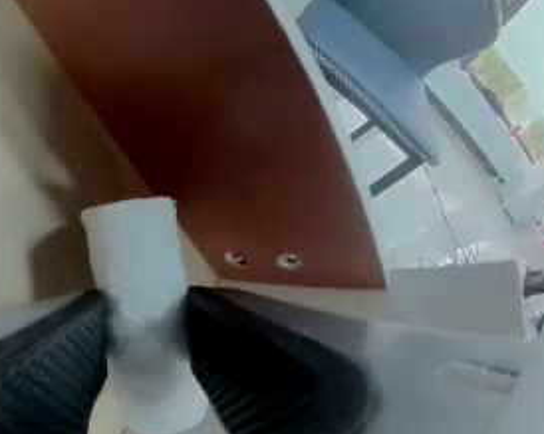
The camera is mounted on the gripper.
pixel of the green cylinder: Can't see any green cylinder
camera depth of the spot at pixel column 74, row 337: 7.8 centimeters
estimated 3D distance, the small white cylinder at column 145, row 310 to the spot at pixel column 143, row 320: 0.4 centimeters
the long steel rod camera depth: Not in this picture
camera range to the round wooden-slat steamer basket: Not in view
